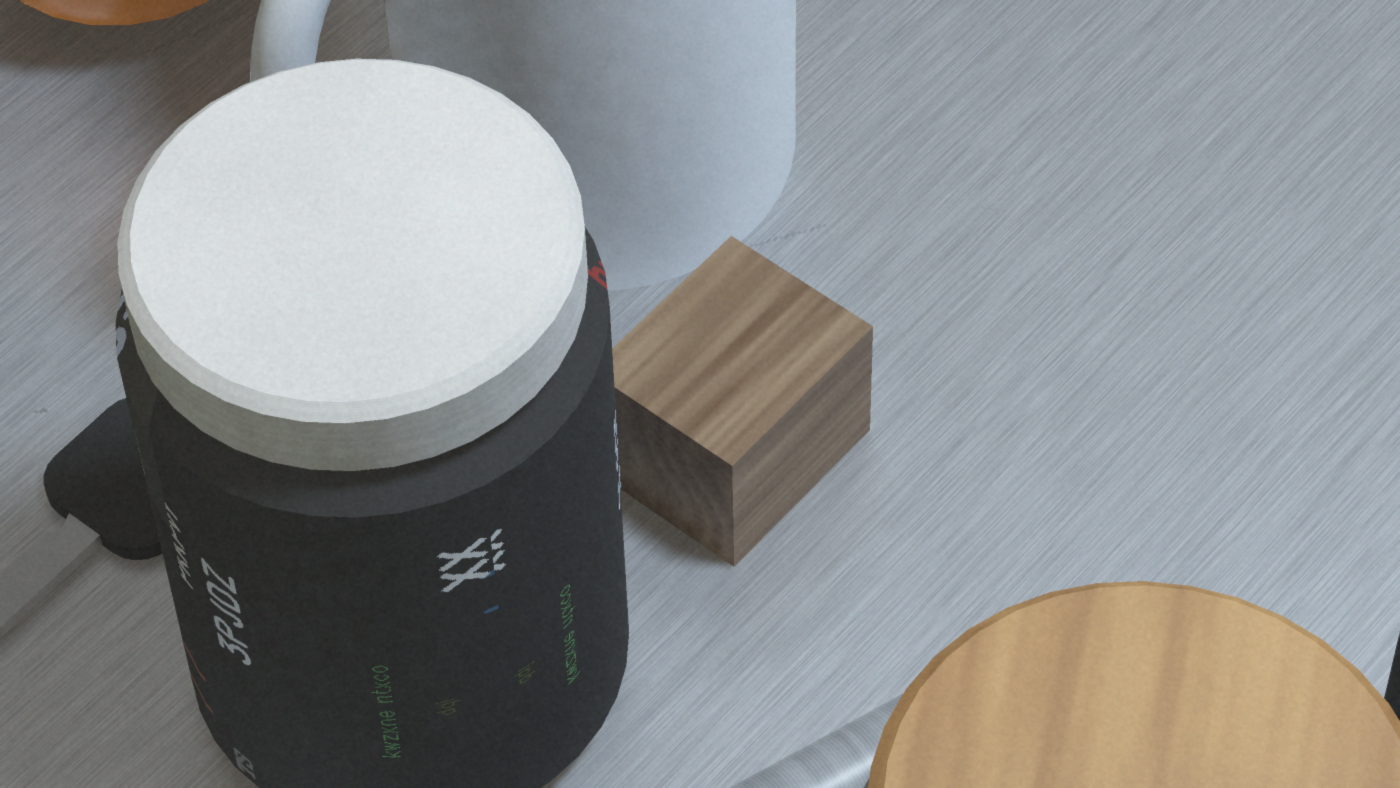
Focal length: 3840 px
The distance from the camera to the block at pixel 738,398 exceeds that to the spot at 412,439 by 9.6 cm.
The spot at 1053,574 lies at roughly 62.5 cm from the camera.
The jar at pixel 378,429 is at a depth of 51.3 cm.
